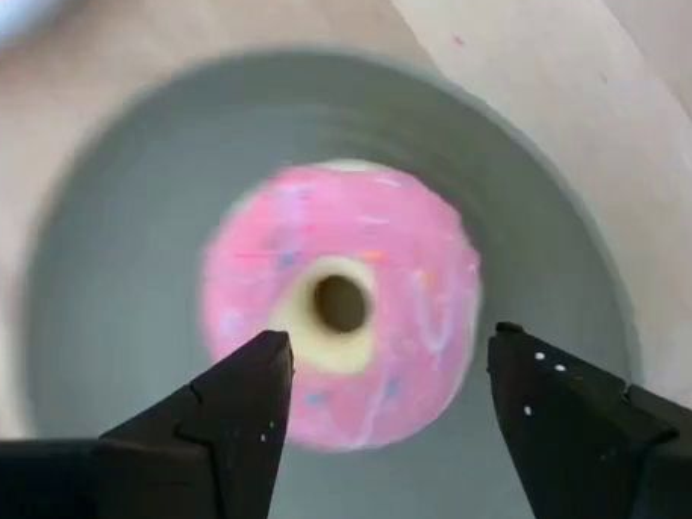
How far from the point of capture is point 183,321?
7.00 inches

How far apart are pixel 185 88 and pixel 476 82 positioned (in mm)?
101

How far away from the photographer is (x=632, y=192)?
140 millimetres

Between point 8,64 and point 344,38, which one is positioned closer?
point 344,38

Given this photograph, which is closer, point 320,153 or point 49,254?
point 320,153

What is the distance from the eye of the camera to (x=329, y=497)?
0.166 meters

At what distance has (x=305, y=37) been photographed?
0.162 meters

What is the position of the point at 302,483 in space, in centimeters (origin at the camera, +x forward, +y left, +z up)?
(16.8, 1.5, -7.8)

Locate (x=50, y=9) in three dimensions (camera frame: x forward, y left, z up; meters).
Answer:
(0.182, 0.113, 0.095)

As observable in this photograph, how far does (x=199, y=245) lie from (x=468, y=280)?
97 millimetres

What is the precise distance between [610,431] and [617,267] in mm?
96

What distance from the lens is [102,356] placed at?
18.6 centimetres

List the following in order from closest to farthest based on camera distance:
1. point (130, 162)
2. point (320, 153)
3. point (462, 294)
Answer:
point (462, 294) → point (320, 153) → point (130, 162)

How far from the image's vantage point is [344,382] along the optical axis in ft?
0.434

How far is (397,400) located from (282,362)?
0.175 ft

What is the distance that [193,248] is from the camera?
0.174m

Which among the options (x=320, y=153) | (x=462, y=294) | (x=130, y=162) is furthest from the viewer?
(x=130, y=162)

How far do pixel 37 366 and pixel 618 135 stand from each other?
227 mm

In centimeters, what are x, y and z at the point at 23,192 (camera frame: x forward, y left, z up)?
(19.8, 13.3, 2.8)

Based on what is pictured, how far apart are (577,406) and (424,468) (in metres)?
0.098

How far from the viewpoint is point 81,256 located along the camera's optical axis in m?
0.186

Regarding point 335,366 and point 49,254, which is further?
point 49,254

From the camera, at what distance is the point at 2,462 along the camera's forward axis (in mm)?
33
